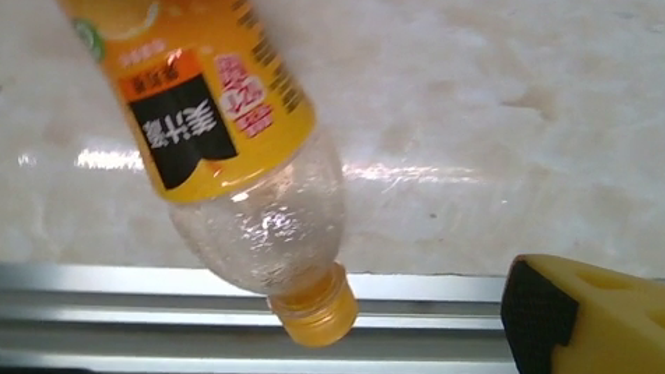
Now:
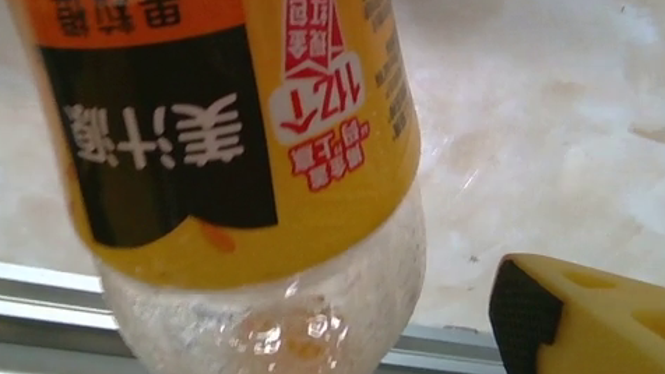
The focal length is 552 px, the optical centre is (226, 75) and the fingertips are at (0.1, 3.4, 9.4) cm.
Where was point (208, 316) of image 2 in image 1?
[223, 211]
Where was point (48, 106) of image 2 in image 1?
[135, 130]
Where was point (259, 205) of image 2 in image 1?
[227, 146]
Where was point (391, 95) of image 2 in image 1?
[283, 93]
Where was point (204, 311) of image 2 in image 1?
[220, 209]
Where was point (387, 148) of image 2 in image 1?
[284, 116]
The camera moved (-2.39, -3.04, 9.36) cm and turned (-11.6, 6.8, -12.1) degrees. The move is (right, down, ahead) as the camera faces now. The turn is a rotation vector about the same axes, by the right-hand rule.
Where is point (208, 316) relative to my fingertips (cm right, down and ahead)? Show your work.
Same point in image 1: (223, 211)
Lens distortion: small
Without the rotation = (223, 211) rotated by (11.6, -6.8, 12.1) degrees = (142, 88)
Shift in y = 88 - 316 = -228 px
Pixels from centre = 88 - 75 = 13 px
Depth = (focal length × move down - pixels from centre × move ahead) / shift = (552 × (-3.04) - 13 × 9.36) / (-228) = (-1678.08 - 121.68) / (-228) = -1799.76 / (-228) = 7.9 cm
Right of the camera = (x - centre x) × depth / focal length = (208 - 226) × 7.9 / 552 = -0.3 cm
Down from the camera = (y - centre y) × depth / focal length = (316 - 75) × 7.9 / 552 = 3.4 cm
From the fingertips = (right, down, depth) - fingertips = (-0.3, 3.4, 7.9) - (0.1, 3.4, 9.4) = (-0.4, 0.0, -1.5) cm
Between the fingers? yes
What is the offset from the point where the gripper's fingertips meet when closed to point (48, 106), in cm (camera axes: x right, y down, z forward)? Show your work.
Same point in image 1: (135, 130)
Lens distortion: small
Without the rotation = (135, 130) rotated by (11.6, -6.8, 12.1) degrees = (68, -10)
Shift in y = -10 - 106 = -116 px
Pixels from centre = -10 - 75 = -85 px
Depth = (focal length × move down - pixels from centre × move ahead) / shift = (552 × (-3.04) - (-85) × 9.36) / (-116) = (-1678.08 - (-795.6)) / (-116) = -882.48 / (-116) = 7.6 cm
Right of the camera = (x - centre x) × depth / focal length = (48 - 226) × 7.6 / 552 = -2.5 cm
Down from the camera = (y - centre y) × depth / focal length = (106 - 75) × 7.6 / 552 = 0.4 cm
From the fingertips = (right, down, depth) - fingertips = (-2.5, 0.4, 7.6) - (0.1, 3.4, 9.4) = (-2.6, -3.0, -1.8) cm
Between the fingers? no
